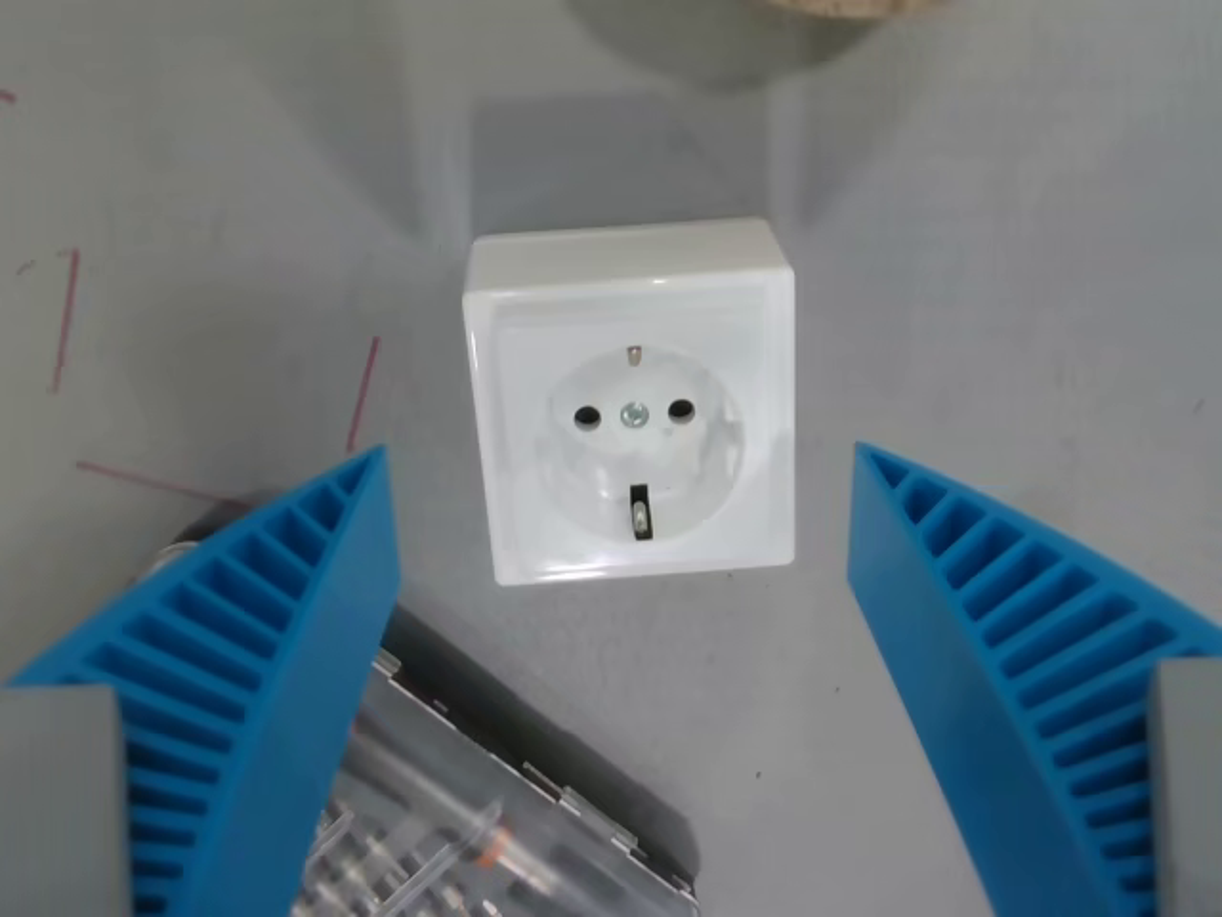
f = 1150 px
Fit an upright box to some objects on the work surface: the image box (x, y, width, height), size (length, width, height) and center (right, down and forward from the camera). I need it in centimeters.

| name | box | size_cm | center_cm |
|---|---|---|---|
| white power socket | [464, 220, 330, 365] | [6.1, 5.9, 5.1] | [0.4, -1.5, 24.0] |

